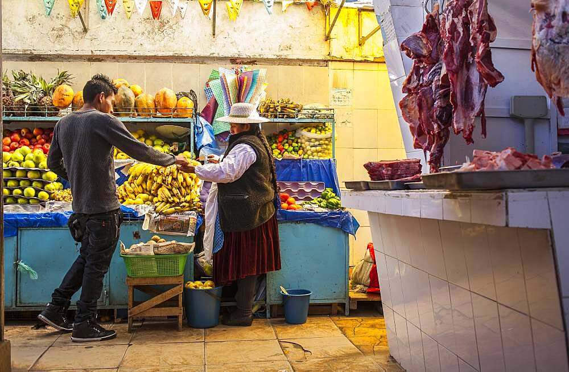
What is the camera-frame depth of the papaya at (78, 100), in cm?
630.5
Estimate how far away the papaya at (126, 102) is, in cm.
623.4
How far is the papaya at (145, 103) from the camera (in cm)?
629.3
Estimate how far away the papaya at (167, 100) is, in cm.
631.6
